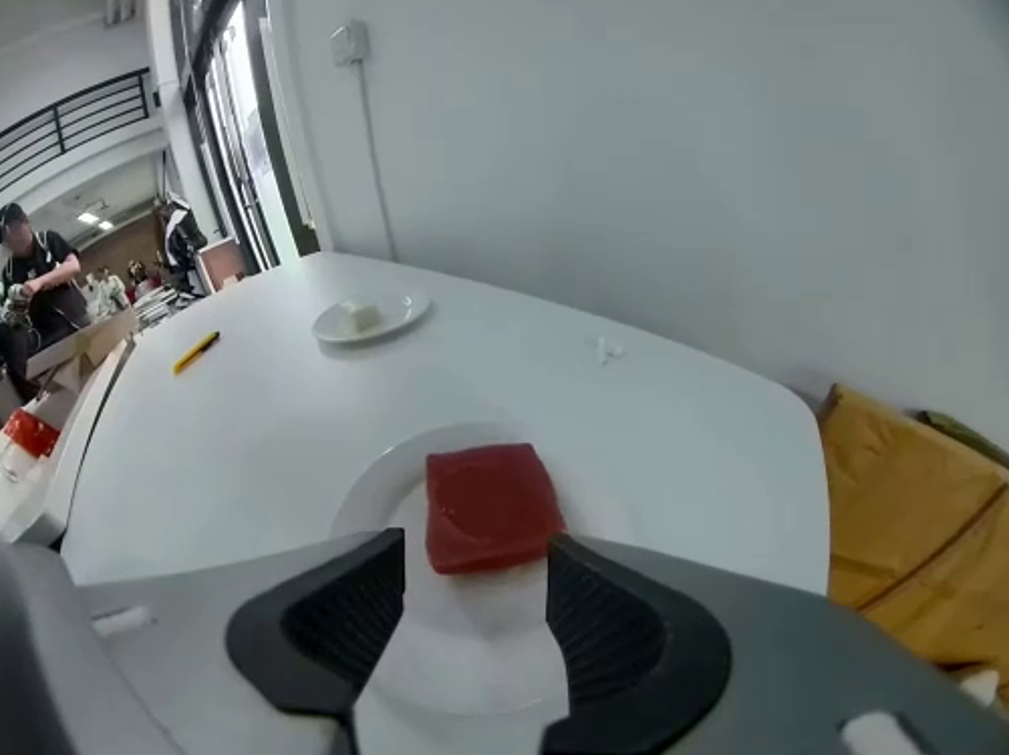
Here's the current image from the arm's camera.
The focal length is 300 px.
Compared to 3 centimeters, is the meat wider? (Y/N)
Y
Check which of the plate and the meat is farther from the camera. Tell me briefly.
I'd go with the plate.
